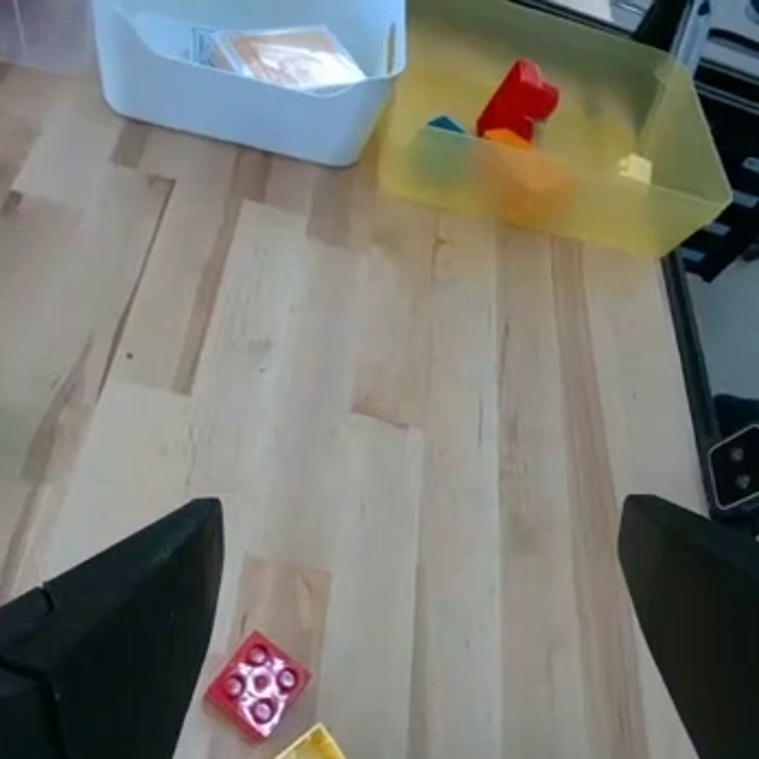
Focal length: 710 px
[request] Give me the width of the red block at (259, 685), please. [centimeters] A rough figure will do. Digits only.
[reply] 3
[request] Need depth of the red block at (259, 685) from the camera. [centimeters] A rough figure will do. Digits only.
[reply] 30
